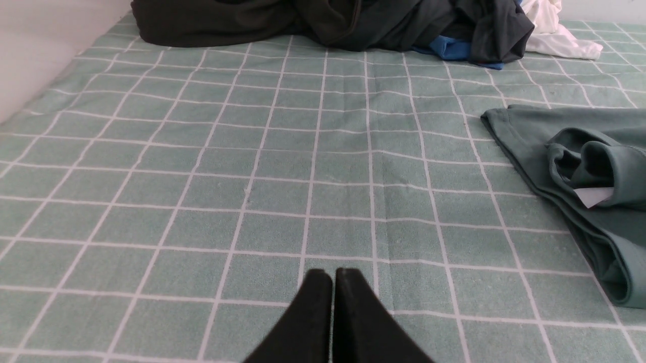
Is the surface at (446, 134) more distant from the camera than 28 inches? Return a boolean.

false

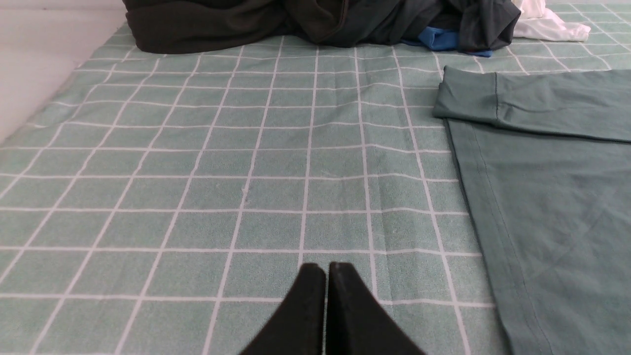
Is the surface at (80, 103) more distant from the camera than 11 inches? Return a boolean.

true

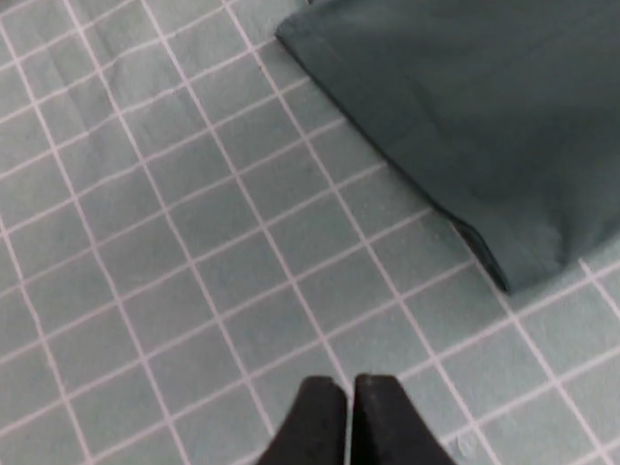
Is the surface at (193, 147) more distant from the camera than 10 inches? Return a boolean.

true

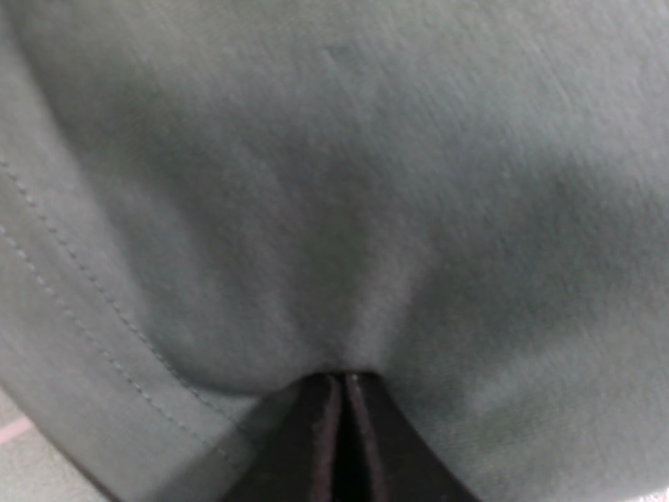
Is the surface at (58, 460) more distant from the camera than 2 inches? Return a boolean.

true

